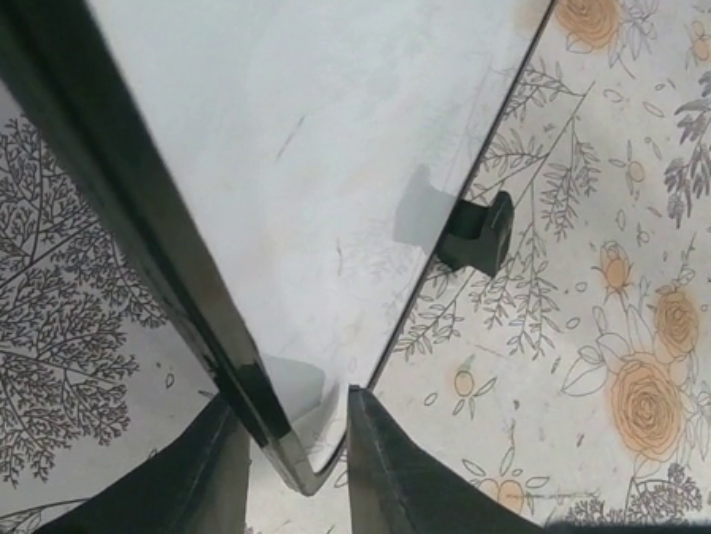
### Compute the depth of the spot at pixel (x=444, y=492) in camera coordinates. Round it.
The depth is 3 in.

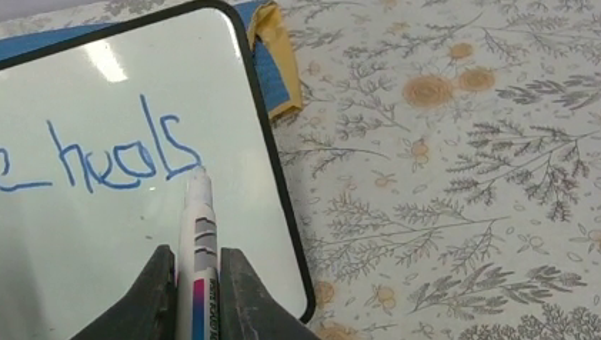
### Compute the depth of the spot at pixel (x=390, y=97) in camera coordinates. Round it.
The depth is 22 in.

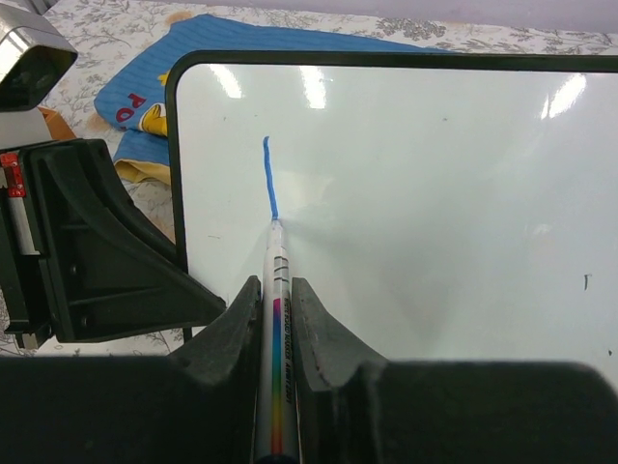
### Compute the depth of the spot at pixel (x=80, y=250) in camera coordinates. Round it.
The depth is 8 in.

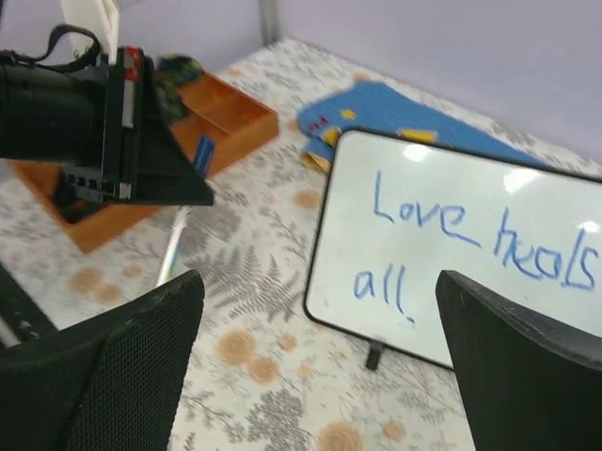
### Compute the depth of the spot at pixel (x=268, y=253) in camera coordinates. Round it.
The depth is 21 in.

